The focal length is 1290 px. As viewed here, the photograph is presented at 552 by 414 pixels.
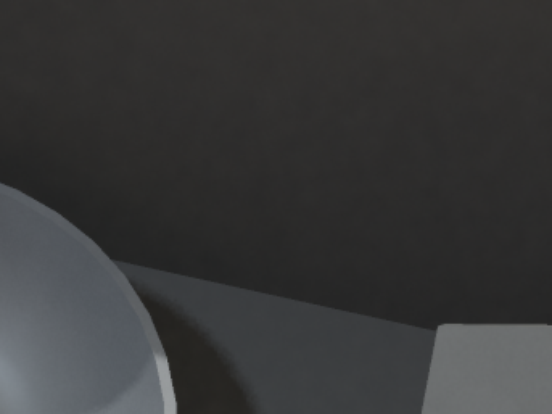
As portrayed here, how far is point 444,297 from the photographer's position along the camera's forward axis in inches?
15.68

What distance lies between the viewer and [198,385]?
1.326 feet

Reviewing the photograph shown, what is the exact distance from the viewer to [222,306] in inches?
16.52

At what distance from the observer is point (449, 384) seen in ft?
0.772

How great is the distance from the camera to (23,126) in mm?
376
